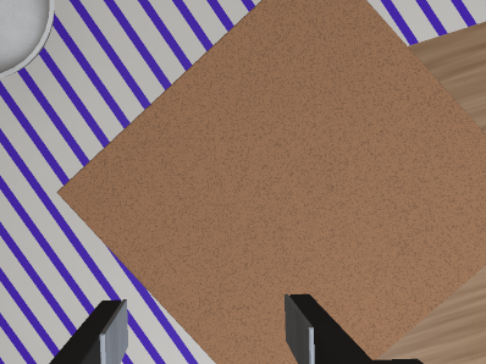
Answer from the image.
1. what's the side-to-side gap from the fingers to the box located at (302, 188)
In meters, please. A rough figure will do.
From here, 0.06 meters right.
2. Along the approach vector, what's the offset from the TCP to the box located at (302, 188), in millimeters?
51 millimeters or so.
